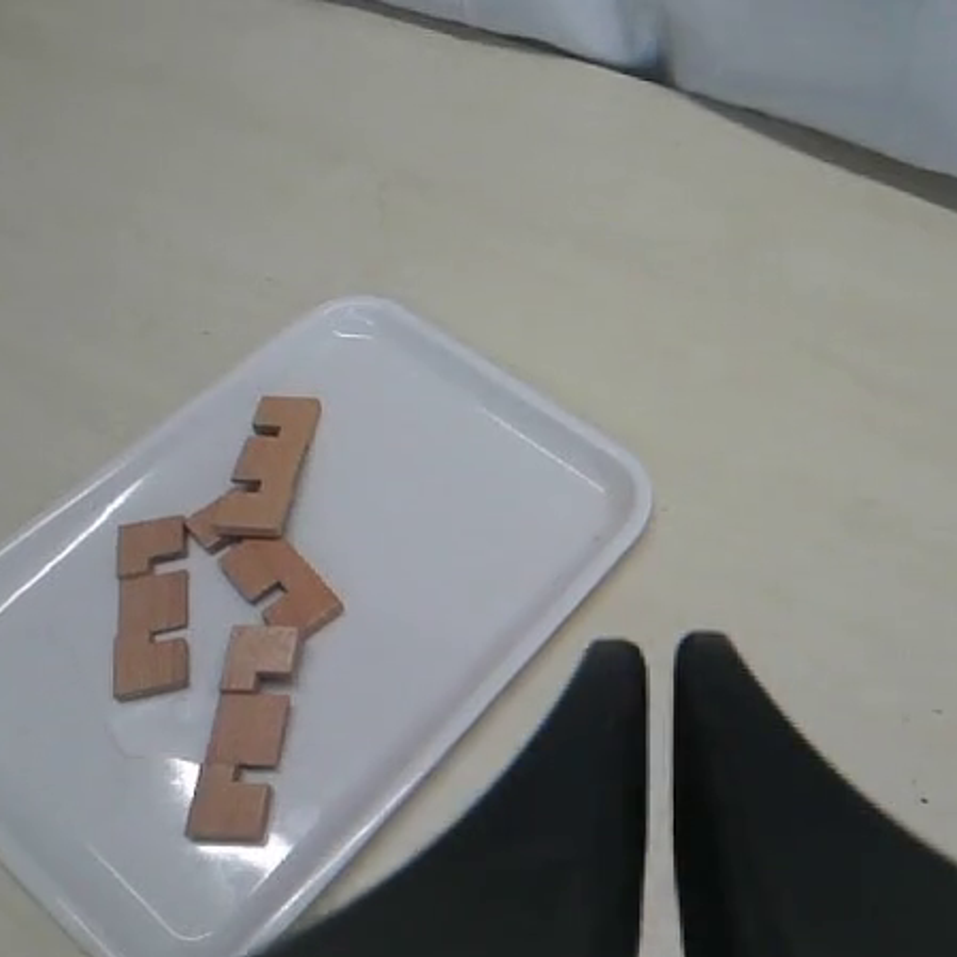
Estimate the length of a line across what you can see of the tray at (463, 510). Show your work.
Real size ~ 26.1 cm
Edge pixels: (7, 862), (511, 380)
Size in the image = sqrt((511 - 7)**2 + (862 - 380)**2) = 697 px
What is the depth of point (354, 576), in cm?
42.5
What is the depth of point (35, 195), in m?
0.553
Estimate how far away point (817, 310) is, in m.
0.523
